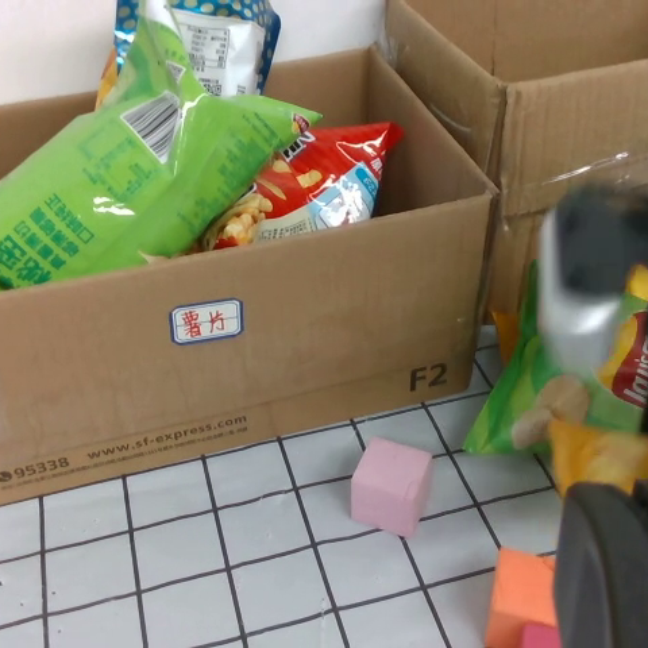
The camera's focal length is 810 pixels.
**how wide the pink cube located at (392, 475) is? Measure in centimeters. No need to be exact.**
My estimate is 4 cm.

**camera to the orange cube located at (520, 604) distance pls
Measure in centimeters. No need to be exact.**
It's roughly 38 cm from the lens.

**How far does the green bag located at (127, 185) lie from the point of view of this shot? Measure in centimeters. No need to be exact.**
40 cm.

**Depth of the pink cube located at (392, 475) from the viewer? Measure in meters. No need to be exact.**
0.44 m.

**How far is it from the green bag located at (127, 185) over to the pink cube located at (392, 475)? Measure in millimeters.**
roughly 205 mm

